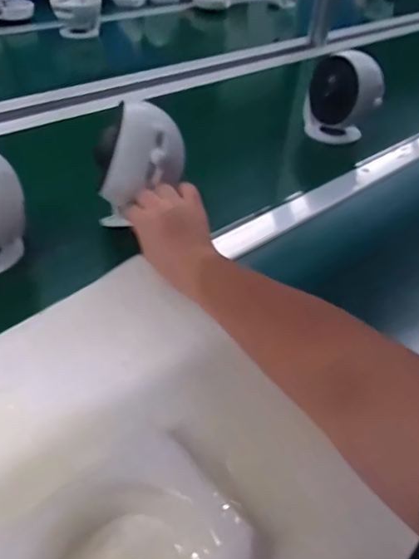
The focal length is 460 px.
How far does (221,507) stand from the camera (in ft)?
0.948

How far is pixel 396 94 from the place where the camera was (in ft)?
4.687

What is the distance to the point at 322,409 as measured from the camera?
0.334 m

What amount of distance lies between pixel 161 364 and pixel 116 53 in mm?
1456

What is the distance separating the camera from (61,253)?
1.869ft

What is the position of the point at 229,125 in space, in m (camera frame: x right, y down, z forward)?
(0.048, -0.373, 1.122)

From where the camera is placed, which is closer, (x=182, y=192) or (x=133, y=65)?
(x=182, y=192)

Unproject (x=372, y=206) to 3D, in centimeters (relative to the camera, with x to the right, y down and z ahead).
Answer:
(24.3, -10.9, 70.1)

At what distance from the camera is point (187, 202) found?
0.473 metres

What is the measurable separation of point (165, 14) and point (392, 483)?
5.035 feet

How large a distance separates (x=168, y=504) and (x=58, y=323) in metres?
0.209

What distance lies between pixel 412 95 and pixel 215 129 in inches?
25.34

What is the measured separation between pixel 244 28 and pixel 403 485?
5.579ft

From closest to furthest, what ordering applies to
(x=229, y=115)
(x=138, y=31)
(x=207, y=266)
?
(x=207, y=266) < (x=229, y=115) < (x=138, y=31)

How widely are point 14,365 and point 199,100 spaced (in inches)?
35.36

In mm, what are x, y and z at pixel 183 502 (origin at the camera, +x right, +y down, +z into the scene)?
(-17, 139, 291)

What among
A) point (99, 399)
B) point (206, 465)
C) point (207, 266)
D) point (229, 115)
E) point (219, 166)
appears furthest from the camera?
point (219, 166)

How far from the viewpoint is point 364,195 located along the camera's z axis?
27.25 inches

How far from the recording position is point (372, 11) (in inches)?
65.01

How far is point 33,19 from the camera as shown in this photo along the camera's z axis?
113.5 centimetres

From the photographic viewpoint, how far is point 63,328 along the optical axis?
43.3 centimetres

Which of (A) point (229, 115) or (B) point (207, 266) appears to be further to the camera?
(A) point (229, 115)

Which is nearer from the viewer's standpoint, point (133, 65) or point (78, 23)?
point (78, 23)
